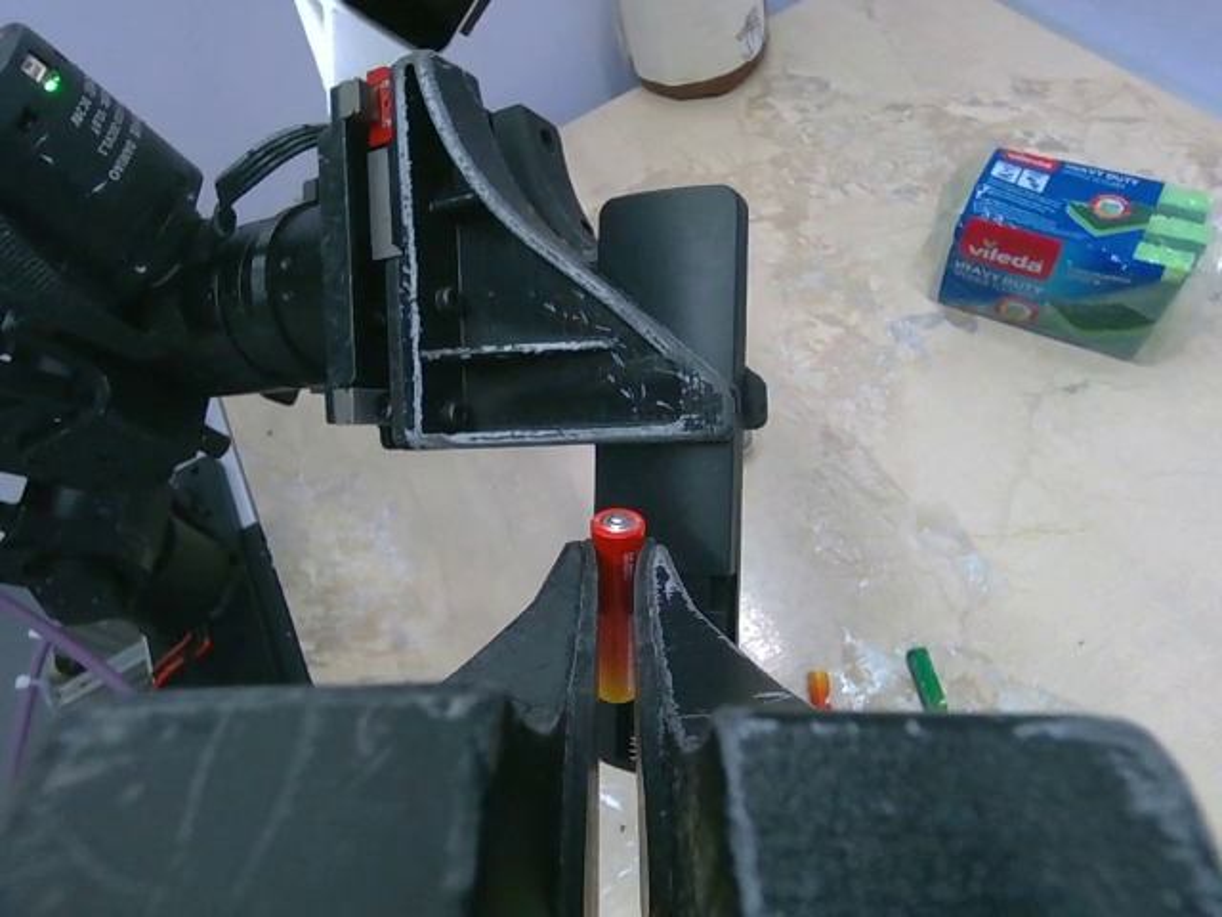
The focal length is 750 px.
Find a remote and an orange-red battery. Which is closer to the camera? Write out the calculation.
Remote: at (673, 249), depth ~ 18.2 cm
Orange-red battery: at (615, 583), depth ~ 13.4 cm
Compare the depths: 13.4 < 18.2
Closer to the camera: orange-red battery
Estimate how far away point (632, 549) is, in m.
0.136
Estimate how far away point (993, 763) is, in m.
0.032
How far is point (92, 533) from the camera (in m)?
0.345
